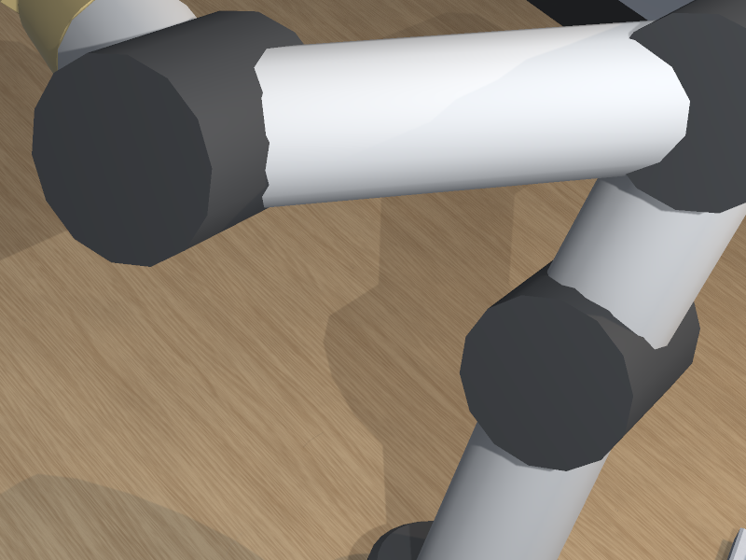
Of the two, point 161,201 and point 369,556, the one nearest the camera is point 161,201.
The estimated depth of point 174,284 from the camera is 45.9in.
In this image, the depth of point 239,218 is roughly 28.4in.
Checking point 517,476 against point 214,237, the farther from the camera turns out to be point 214,237.
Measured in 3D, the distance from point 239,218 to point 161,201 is 1.6in.
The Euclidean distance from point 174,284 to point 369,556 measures 11.8in.
